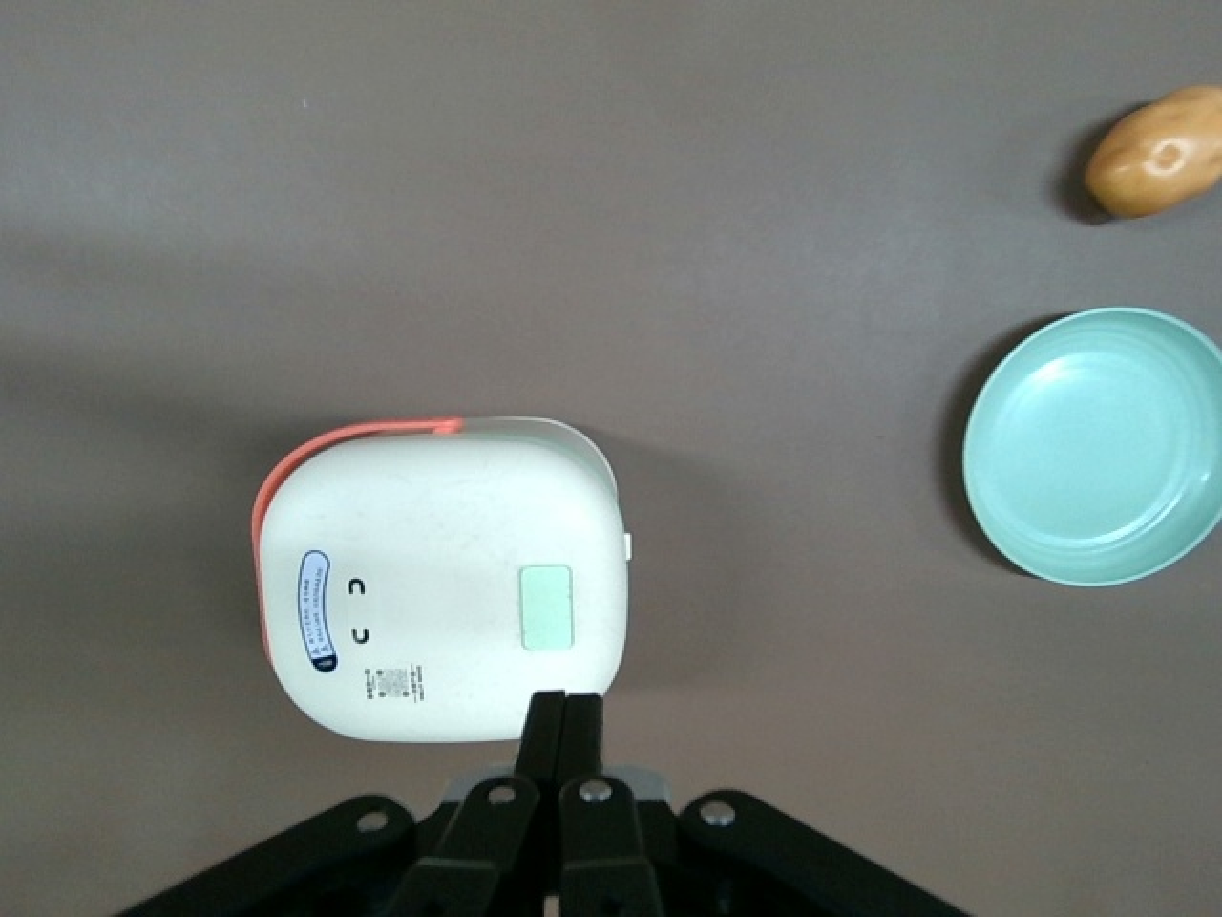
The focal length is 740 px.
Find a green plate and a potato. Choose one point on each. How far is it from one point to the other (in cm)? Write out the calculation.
Green plate: pixel (1093, 447), depth ≈ 52.9 cm
Potato: pixel (1156, 161), depth ≈ 45.7 cm
Gap across the image ≈ 17.9 cm
Depth gap = 52.9 − 45.7 = 7.2 cm
Distance = √(gap across the image² + depth gap²) = √(17.9² + 7.2²) = 19.3 cm
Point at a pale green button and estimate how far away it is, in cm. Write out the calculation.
Pixel: (545, 583)
Edges: (546, 566), (546, 648)
Size in pixels = 648 − 566 = 82 px
Actual size ≈ 4.3 cm
Depth = focal length × actual size ÷ size in pixels = 740 × 4.3 ÷ 82 = 38.8 cm
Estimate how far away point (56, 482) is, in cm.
54.3
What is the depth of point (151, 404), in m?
0.535
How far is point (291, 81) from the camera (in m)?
0.501
